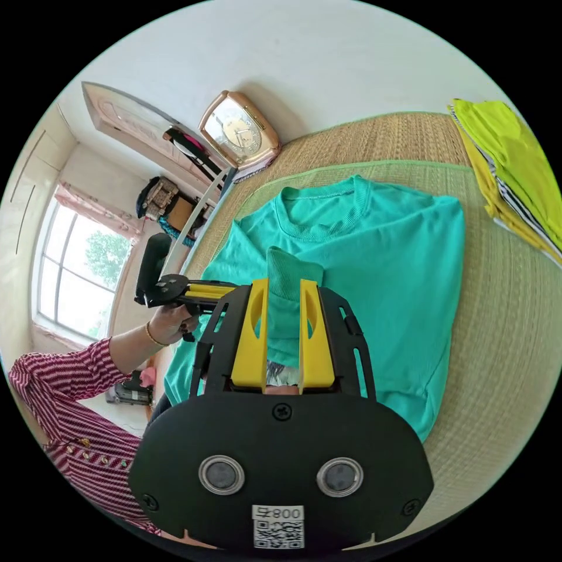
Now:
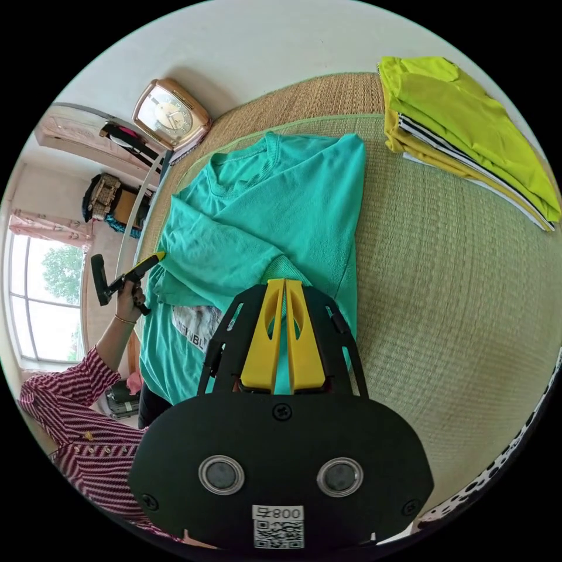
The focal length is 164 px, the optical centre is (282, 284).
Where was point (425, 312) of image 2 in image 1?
[496, 390]
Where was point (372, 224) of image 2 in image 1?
[470, 294]
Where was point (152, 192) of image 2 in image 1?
[211, 207]
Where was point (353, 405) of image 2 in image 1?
on the gripper
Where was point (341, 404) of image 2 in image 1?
on the gripper
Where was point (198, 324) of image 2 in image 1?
hidden
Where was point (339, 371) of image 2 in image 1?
on the gripper
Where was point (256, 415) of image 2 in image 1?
on the gripper
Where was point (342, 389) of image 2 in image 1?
on the gripper
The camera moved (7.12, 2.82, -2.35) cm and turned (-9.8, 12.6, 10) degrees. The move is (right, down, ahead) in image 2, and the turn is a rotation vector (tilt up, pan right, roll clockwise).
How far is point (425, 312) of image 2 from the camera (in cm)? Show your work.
Match in image 1: (496, 390)
Lens distortion: too large to triangulate
Depth ≈ 13.1 cm
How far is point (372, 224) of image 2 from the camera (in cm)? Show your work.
Match in image 1: (470, 294)
Lens distortion: too large to triangulate
Depth ≈ 16.8 cm
